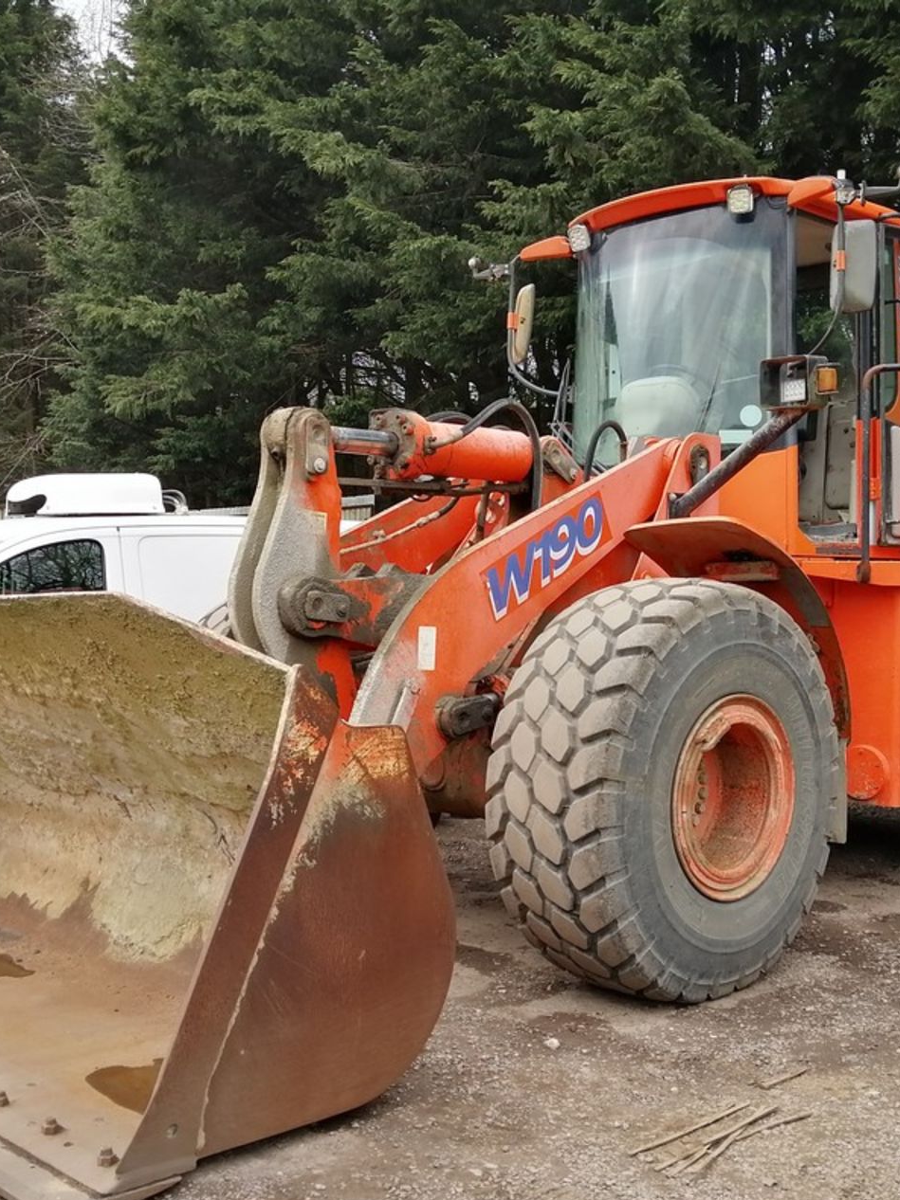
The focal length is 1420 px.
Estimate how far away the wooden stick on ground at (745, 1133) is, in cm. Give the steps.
Opposite edges: (673, 1175), (792, 1114)
Physical size ≈ 32.1 cm
Size in the image = √((792 − 673)² + (1175 − 1114)²) = 134 px
Distance from the camera = focal length × physical size / size in the image = 1420 × 32.1 / 134 = 340.2 cm
